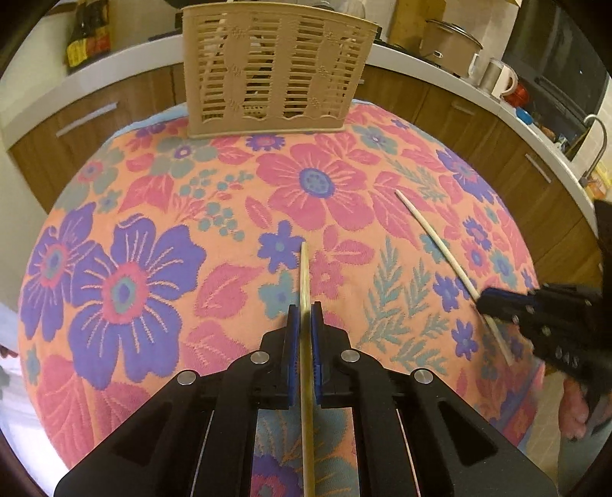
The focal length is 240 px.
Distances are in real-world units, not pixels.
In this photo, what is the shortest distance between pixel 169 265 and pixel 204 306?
0.126 feet

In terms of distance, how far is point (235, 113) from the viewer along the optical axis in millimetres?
200

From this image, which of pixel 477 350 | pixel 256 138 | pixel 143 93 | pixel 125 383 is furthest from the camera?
pixel 143 93

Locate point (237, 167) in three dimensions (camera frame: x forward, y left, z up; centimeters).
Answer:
(19.2, 6.1, 7.6)

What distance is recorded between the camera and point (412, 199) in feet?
0.70

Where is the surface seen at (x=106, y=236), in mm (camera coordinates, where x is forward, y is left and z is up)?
(134, 154, 13)

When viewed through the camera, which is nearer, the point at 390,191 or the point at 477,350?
the point at 477,350

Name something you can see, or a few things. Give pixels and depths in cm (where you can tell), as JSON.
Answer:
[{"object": "white mug", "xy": [503, 81]}, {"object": "flowered cloth", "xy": [153, 213], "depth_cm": 15.3}, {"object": "wooden chopstick", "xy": [305, 275], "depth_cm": 14.8}, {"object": "cooker pot", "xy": [448, 41]}, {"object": "beige slotted utensil basket", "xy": [275, 69], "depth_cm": 16.9}, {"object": "kitchen counter", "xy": [440, 72], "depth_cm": 39.3}]

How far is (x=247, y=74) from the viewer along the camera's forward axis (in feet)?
0.55

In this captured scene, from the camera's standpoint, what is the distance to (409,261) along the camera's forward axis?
0.17m

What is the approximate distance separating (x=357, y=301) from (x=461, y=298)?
98 millimetres

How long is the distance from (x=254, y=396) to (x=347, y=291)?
3.85 inches

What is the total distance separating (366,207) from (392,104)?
0.48 metres

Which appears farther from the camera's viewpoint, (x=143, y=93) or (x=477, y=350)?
(x=143, y=93)

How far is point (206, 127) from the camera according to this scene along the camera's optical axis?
0.20 m

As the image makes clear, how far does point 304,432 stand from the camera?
0.10 metres

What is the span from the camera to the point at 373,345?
5.18 inches

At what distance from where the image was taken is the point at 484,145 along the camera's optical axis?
2.293 feet
